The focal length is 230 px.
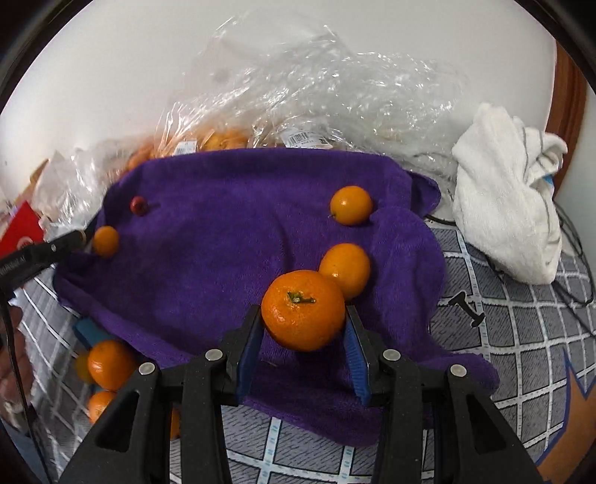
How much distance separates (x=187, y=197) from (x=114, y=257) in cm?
10.9

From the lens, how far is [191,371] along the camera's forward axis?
0.065m

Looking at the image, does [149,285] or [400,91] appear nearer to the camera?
[149,285]

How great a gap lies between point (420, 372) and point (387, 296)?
0.054 meters

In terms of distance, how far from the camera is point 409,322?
10.1cm

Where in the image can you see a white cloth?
[510, 209]

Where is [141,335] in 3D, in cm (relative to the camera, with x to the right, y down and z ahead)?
(-9.3, 4.7, 10.2)

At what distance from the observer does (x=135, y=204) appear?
0.211 m

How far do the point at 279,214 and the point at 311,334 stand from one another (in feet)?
0.412

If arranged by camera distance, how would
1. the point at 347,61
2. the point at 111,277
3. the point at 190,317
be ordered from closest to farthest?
1. the point at 190,317
2. the point at 111,277
3. the point at 347,61

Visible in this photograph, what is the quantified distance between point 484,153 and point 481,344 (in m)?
0.162

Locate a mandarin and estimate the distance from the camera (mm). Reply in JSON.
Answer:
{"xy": [303, 310], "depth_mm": 100}

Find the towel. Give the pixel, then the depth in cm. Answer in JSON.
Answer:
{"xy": [224, 253], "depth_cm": 17.7}

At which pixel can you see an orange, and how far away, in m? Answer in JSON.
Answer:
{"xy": [105, 241], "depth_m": 0.171}

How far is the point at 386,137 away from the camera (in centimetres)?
24.8

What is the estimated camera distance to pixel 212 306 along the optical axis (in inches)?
5.83

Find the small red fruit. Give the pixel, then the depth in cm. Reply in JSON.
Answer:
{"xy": [139, 205], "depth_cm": 21.4}

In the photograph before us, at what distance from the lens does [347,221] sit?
176 millimetres

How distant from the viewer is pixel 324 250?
0.170 m

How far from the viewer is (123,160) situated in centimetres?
27.1

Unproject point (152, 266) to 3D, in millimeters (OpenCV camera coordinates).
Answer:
(-135, 11, 174)

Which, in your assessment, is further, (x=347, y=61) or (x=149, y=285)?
(x=347, y=61)
